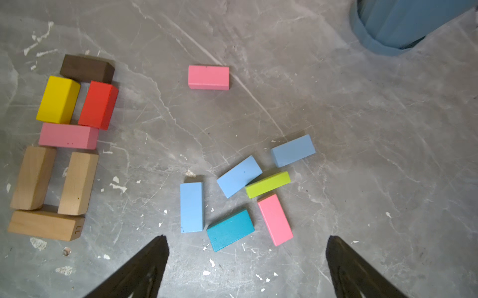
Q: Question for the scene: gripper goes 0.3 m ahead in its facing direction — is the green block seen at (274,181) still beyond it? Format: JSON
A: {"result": false}
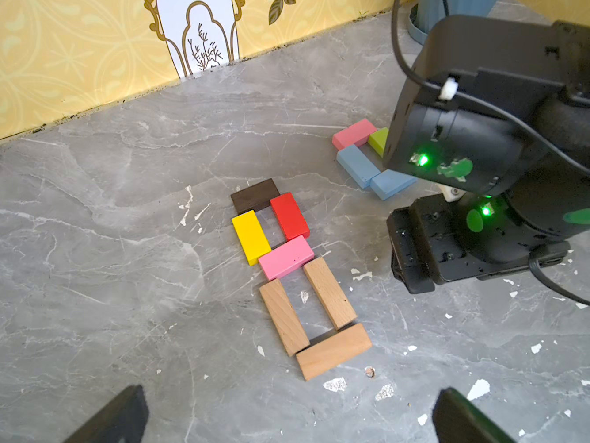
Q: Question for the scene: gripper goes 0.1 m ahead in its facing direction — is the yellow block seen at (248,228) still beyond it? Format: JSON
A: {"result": true}
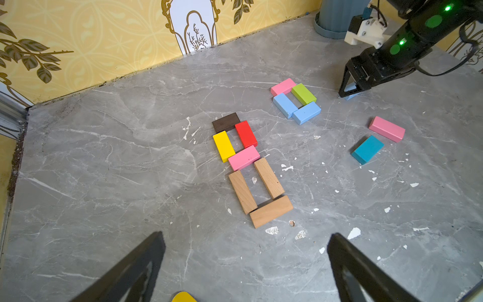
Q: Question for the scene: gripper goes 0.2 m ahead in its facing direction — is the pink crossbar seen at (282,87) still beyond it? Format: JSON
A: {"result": true}
